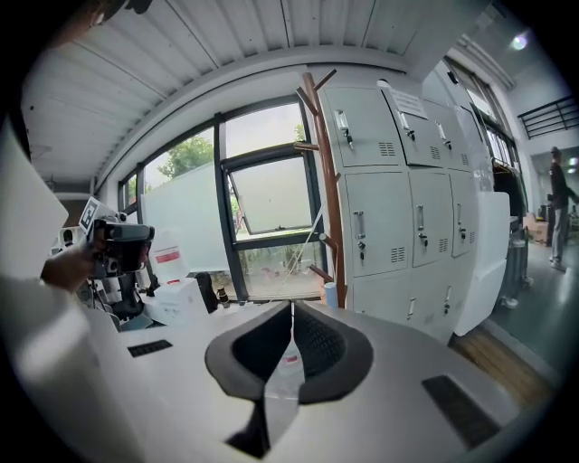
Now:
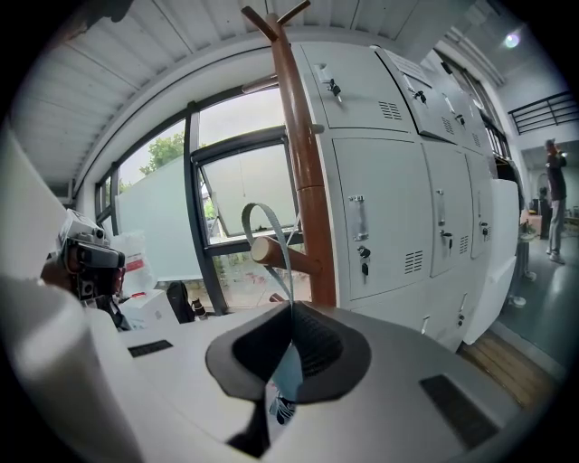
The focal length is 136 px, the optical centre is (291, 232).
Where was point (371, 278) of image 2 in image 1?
[366, 263]
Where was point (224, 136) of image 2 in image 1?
[250, 147]
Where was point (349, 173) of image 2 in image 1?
[354, 197]
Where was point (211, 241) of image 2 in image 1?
[237, 238]
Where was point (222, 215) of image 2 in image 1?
[246, 216]
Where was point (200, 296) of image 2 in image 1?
[225, 285]
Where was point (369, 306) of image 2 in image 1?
[366, 283]
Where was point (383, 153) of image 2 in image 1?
[377, 183]
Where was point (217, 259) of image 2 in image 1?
[242, 253]
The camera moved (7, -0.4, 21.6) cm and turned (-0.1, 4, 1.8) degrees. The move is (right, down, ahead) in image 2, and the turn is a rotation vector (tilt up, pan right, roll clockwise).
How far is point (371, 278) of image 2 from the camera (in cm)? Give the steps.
In image 1: (366, 263)
Lens distortion: too large to triangulate
Depth ≈ 33.0 cm
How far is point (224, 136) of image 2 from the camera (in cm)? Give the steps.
In image 1: (250, 147)
Lens distortion: too large to triangulate
Depth ≈ 105.2 cm
